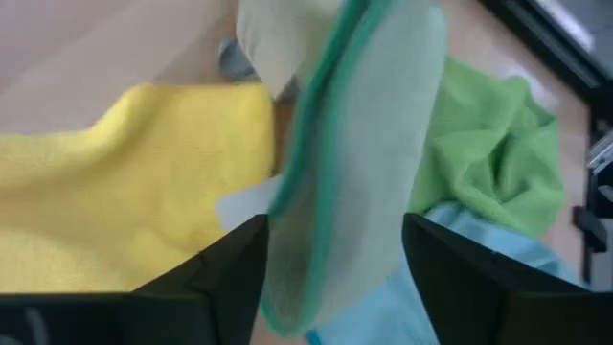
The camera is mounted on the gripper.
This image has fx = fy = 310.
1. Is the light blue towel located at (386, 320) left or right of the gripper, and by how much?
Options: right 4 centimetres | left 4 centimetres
right 4 centimetres
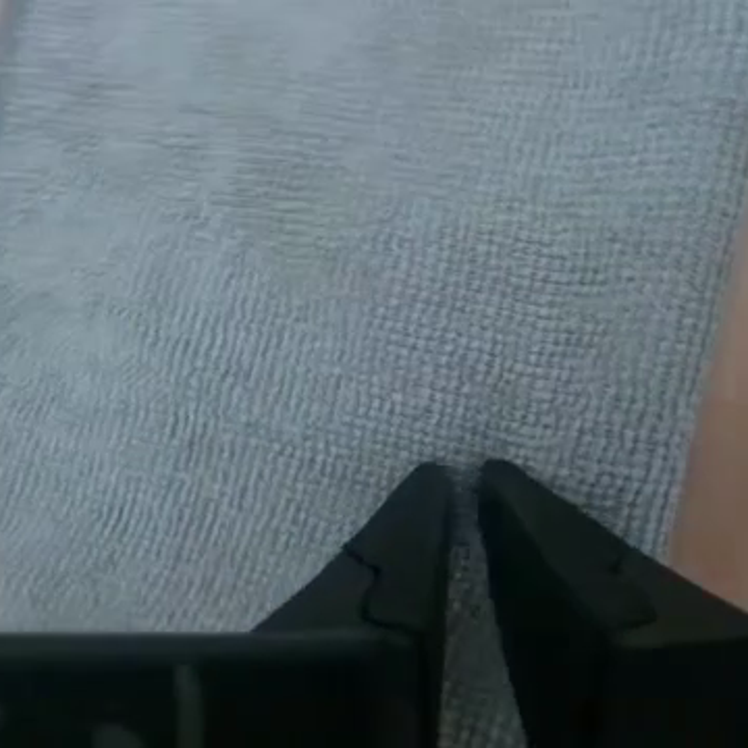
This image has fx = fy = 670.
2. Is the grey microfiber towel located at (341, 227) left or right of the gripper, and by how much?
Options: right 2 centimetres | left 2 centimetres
left 2 centimetres
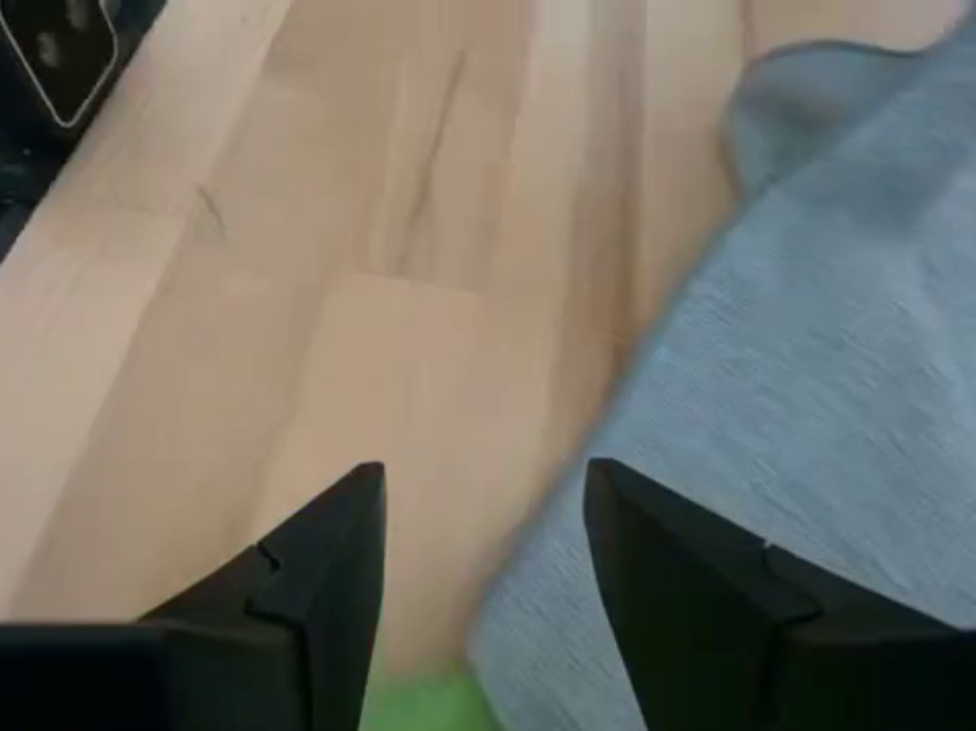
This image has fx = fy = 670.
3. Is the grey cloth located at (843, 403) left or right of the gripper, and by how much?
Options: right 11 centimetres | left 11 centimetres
right 11 centimetres
